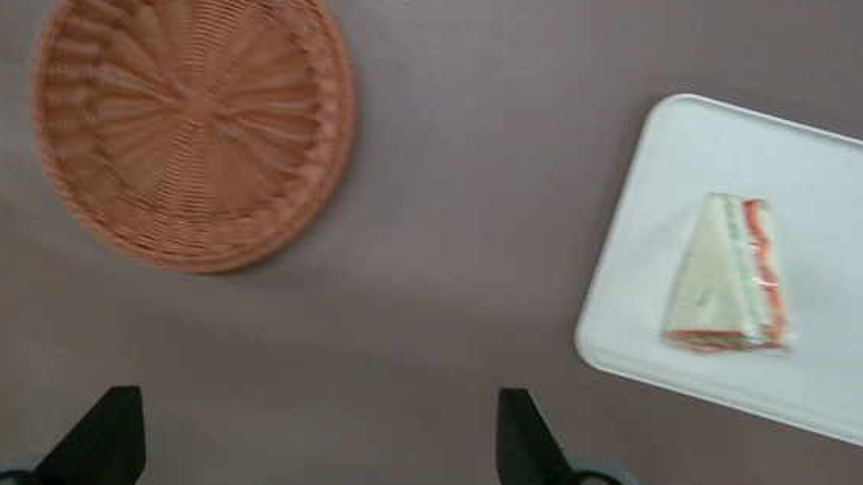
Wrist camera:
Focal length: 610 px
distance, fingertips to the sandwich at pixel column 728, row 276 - 0.444 metres
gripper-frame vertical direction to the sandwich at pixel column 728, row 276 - down
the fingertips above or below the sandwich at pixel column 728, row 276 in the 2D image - below
